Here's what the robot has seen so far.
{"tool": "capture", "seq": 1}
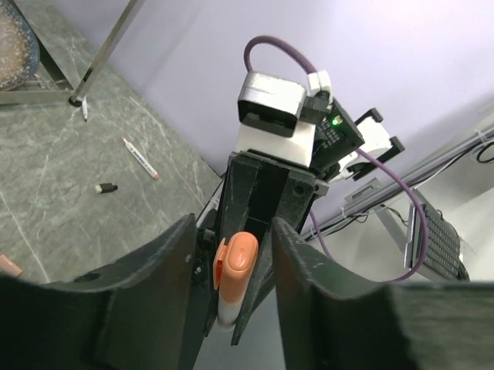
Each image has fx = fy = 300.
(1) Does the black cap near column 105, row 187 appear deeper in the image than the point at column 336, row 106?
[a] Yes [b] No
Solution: [a]
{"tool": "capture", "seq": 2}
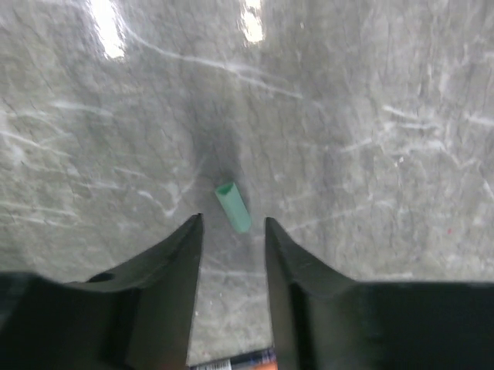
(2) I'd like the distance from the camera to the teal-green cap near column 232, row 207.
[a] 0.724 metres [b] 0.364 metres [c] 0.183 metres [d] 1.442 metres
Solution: [c]
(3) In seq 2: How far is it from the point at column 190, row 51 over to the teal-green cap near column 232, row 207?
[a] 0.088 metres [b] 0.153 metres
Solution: [a]
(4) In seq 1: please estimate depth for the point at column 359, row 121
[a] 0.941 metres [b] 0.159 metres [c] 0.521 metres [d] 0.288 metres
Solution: [c]
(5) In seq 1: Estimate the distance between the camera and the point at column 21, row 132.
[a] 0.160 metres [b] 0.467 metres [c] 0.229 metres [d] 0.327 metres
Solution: [b]
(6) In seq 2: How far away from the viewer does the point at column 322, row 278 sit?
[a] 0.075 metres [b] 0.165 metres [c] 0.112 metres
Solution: [a]
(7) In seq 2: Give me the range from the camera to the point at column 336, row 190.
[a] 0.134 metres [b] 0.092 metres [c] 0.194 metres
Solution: [c]
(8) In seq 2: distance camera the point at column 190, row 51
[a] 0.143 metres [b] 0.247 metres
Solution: [a]
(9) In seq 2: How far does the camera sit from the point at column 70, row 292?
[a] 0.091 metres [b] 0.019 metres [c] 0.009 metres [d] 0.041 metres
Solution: [d]
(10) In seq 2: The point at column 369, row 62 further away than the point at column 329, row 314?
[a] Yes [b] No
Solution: [a]
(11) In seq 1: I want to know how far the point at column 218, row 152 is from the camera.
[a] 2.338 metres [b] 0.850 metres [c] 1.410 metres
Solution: [b]
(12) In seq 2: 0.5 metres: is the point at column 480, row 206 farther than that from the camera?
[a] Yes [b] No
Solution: [b]
